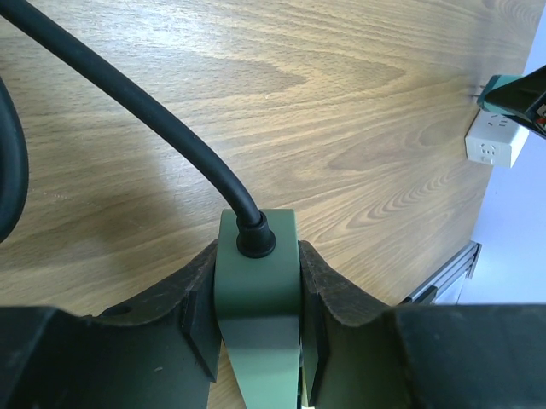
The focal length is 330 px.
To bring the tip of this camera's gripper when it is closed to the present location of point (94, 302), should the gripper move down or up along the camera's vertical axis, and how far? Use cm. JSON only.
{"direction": "down", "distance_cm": 2.9}

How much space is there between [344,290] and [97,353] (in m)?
0.06

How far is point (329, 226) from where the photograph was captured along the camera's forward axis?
0.29m

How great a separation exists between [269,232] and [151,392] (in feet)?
0.20

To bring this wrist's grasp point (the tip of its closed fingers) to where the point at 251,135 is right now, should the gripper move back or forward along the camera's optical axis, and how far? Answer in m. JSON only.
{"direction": "forward", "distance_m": 0.048}

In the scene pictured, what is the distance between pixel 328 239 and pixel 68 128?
0.22 metres

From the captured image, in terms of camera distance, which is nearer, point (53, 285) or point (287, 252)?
point (287, 252)

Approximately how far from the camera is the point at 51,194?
13.5cm

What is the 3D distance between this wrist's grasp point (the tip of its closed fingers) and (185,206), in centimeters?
5.7

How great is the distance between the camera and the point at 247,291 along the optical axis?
0.349 feet

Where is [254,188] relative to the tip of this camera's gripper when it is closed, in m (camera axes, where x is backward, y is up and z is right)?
(-0.065, 0.029, -0.007)

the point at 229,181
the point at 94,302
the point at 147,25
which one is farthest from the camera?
the point at 94,302

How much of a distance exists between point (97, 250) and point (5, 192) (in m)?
0.05

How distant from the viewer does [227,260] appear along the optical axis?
4.40 inches

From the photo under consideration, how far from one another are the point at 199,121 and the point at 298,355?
4.76 inches

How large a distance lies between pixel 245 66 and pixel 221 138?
4.1 centimetres

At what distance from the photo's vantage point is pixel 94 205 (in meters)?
0.15

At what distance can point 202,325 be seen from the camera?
0.09m

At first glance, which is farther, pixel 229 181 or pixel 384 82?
pixel 384 82

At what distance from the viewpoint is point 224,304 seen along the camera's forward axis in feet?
0.35

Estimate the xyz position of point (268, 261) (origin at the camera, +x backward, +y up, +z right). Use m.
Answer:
(-0.112, -0.017, -0.002)

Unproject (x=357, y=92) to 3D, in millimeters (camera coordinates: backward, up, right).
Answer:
(-256, 90, 63)

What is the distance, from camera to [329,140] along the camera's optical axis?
0.826 feet

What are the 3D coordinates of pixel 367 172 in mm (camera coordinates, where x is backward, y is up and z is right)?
(-307, 34, 85)

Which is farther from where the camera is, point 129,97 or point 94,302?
point 94,302

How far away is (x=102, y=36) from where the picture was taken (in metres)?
0.13

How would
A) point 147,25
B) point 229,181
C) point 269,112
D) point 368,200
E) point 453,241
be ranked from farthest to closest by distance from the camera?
point 453,241
point 368,200
point 269,112
point 147,25
point 229,181
